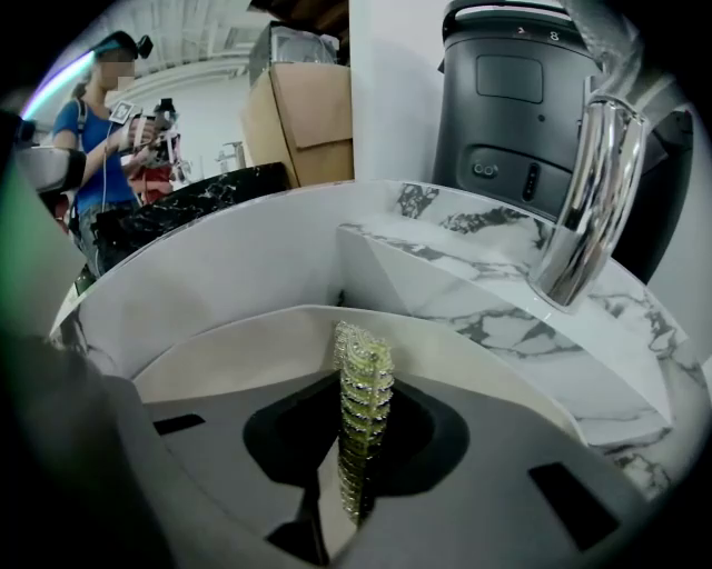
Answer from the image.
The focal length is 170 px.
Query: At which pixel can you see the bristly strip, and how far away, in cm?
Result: [364, 411], 7.3 cm
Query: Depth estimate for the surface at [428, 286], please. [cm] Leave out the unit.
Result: 12.5
